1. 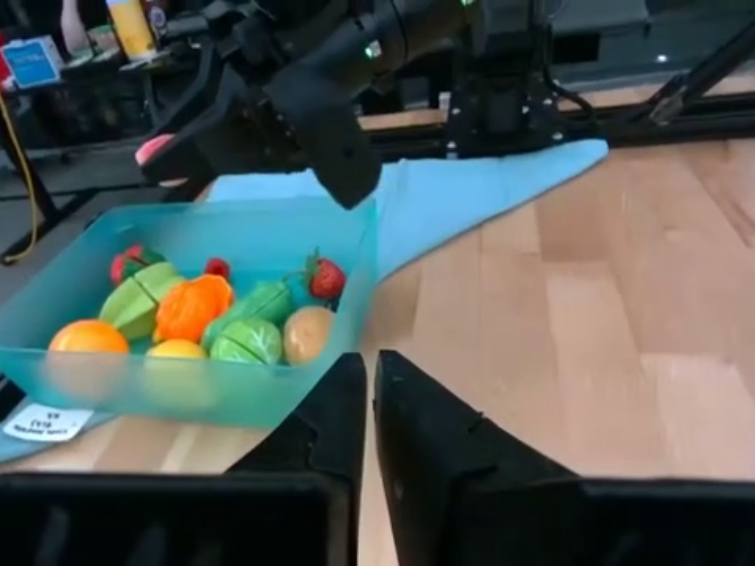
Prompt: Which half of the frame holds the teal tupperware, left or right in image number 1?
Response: Left

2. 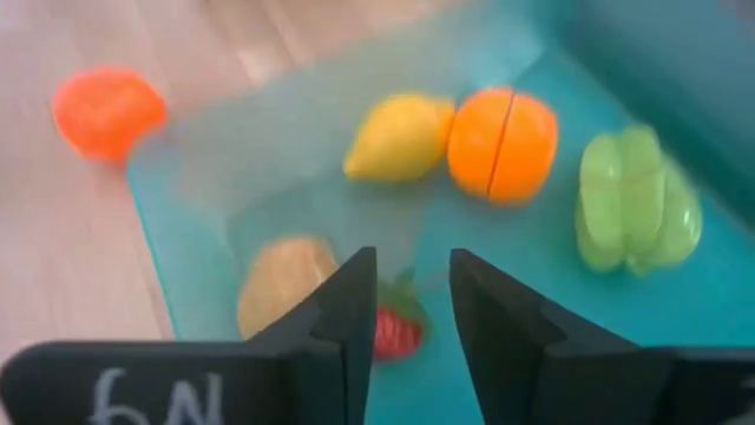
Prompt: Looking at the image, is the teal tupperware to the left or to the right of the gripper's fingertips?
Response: Right

